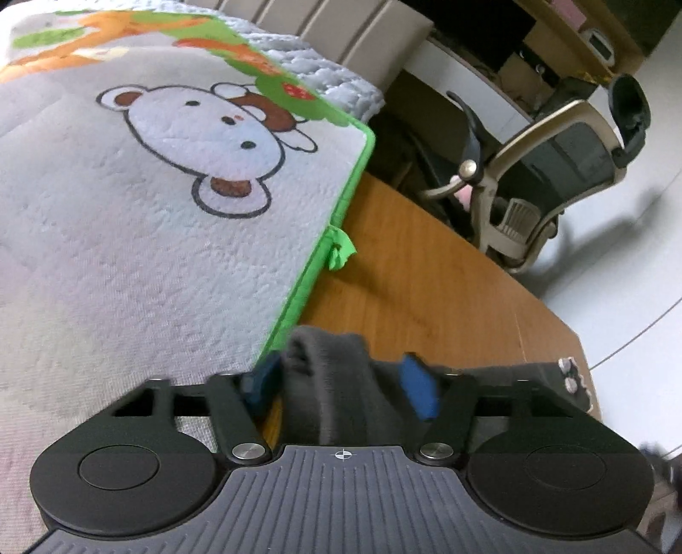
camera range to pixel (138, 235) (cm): 16
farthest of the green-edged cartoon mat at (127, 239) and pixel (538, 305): pixel (538, 305)
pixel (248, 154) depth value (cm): 27
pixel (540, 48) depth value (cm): 108
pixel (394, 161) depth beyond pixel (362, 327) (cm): 124
